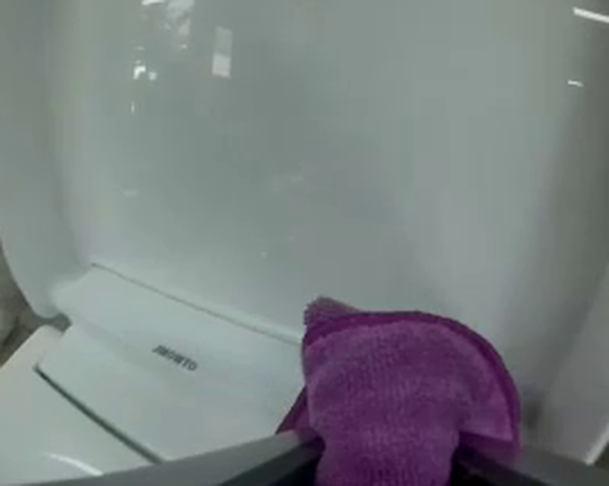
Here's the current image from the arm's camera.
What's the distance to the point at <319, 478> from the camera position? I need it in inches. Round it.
3 in

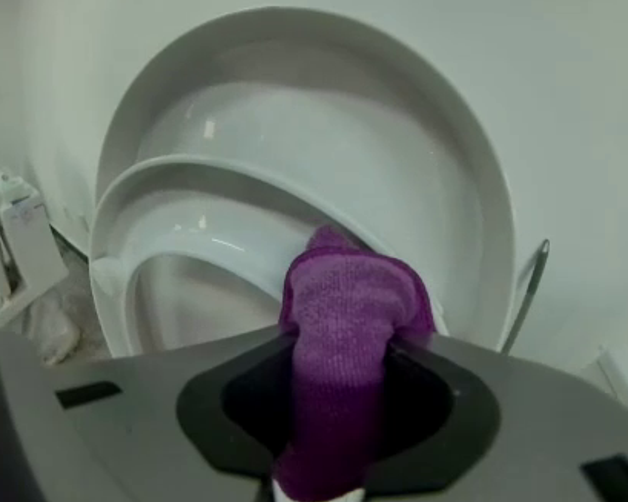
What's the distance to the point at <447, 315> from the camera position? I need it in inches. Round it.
6 in

